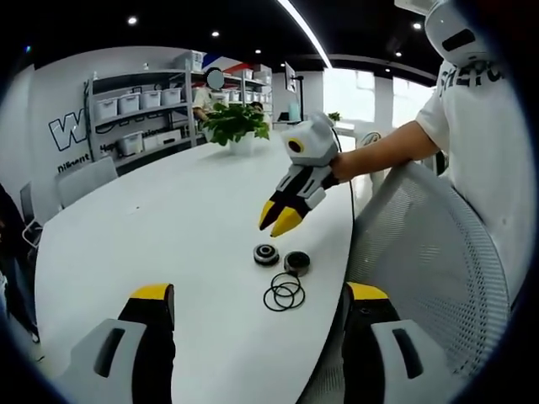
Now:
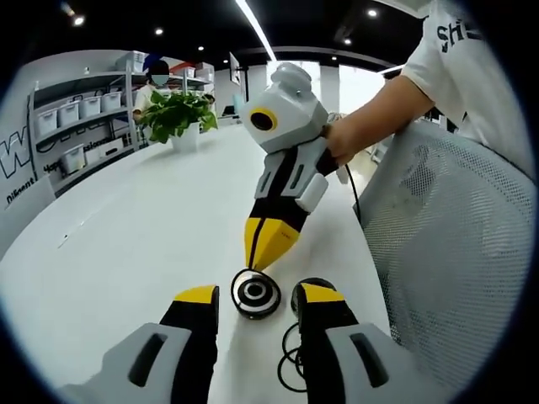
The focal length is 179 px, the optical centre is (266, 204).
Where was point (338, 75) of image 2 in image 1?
[392, 87]
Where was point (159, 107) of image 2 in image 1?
[220, 114]
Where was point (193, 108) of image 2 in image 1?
[249, 120]
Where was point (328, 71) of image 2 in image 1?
[383, 82]
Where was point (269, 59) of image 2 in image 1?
[326, 66]
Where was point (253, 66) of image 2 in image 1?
[310, 72]
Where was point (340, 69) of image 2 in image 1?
[394, 81]
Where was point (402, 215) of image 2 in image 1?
[380, 228]
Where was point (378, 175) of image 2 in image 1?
[375, 196]
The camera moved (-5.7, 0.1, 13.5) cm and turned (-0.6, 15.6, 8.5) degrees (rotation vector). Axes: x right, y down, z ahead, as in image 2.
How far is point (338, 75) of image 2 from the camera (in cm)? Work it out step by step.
In image 1: (392, 87)
Lens distortion: too large to triangulate
Depth by eye: about 422.9 cm
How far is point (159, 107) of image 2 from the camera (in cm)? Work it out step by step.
In image 1: (220, 114)
Lens distortion: too large to triangulate
Depth by eye: about 60.0 cm
